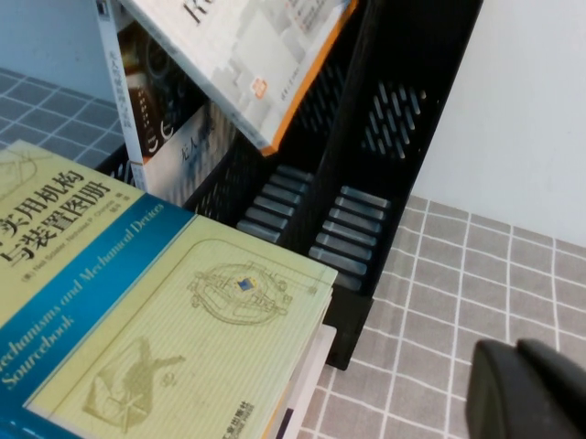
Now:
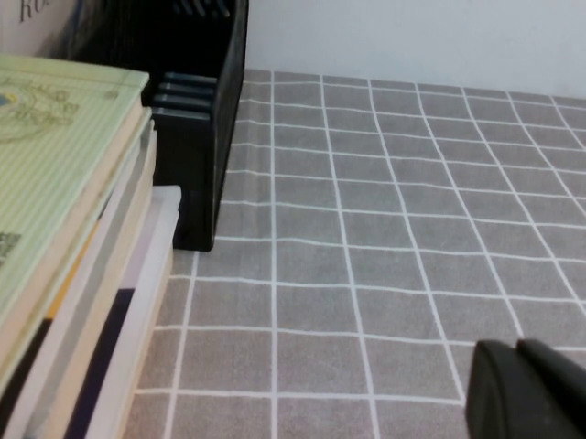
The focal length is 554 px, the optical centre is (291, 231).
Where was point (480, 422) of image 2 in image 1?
on the gripper
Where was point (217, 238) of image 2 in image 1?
[352, 359]
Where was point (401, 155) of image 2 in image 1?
[520, 314]
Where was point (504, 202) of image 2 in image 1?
out of view
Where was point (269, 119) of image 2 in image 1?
[415, 250]
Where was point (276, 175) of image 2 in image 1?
[408, 310]
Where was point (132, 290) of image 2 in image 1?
[292, 410]
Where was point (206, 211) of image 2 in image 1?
[350, 347]
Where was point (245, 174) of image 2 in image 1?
[385, 303]
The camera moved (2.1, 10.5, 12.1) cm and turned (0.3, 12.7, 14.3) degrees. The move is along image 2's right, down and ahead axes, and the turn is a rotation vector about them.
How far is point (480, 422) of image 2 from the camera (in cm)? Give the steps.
Match in image 1: it moves with the camera, so can't triangulate
Estimated depth ≈ 11.0 cm
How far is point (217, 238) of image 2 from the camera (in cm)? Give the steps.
Match in image 1: (352, 359)
Lens distortion: small
With the camera's turn undone = (352, 359) rotated by (-0.3, -12.7, -14.3) degrees = (260, 358)
Disparity in y = 358 − 238 = 120 px
Pixels from centre = 358 − 231 = 127 px
Depth = (focal length × move down − pixels from centre × move ahead) ÷ disparity = (554 × 10.5 − 127 × 12.1) ÷ 120 = (5817 − 1536.7) ÷ 120 = 4280.3 ÷ 120 = 35.7 cm
